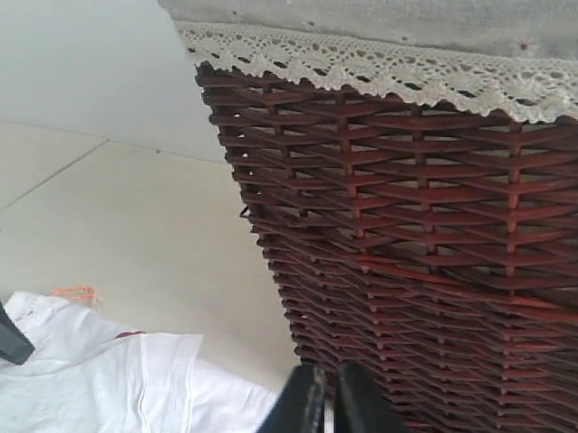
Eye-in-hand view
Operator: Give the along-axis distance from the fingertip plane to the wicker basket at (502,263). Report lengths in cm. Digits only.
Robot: 15.7
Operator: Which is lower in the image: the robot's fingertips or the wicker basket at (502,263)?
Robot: the robot's fingertips
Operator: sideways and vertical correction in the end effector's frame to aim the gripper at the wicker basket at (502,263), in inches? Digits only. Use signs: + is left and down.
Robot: [-3.4, 1.2]
